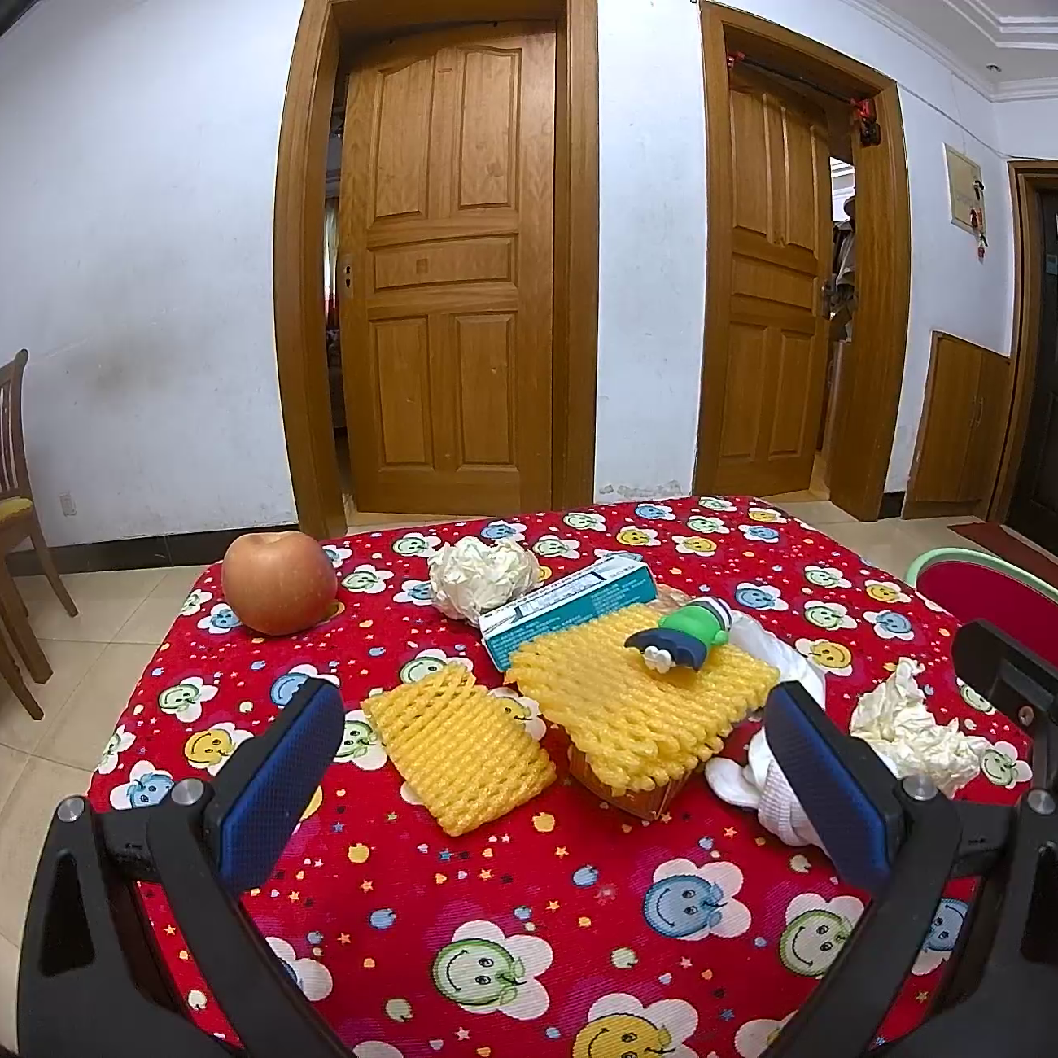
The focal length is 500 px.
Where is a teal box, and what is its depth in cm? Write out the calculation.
Pixel: (616, 582)
Opposite edges: (485, 646), (648, 568)
Size in the image = √((648 − 485)² + (646 − 568)²) = 181 px
True size ≈ 8.8 cm
Depth = focal length × true size / size in the image = 500 × 8.8 / 181 = 24.3 cm
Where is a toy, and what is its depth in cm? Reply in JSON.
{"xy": [684, 637], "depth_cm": 16.7}
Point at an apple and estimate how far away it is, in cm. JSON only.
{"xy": [277, 578], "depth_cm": 26.2}
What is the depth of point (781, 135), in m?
1.454
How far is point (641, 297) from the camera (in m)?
1.398
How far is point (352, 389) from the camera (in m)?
1.704
